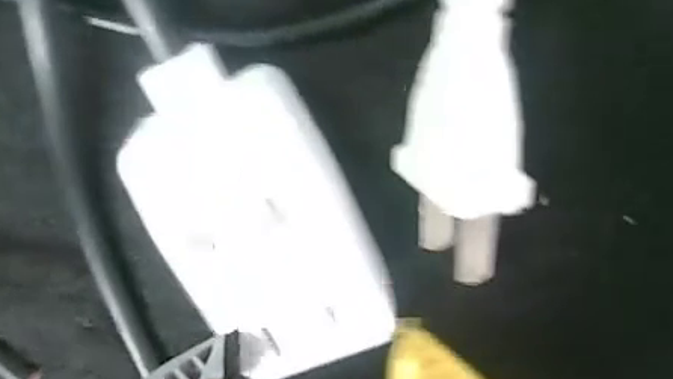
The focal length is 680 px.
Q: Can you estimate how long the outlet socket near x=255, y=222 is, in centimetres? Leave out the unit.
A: 5.9
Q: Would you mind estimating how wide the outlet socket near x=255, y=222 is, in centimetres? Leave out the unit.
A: 3.4
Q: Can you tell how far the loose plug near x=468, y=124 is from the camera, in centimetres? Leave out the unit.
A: 10.3
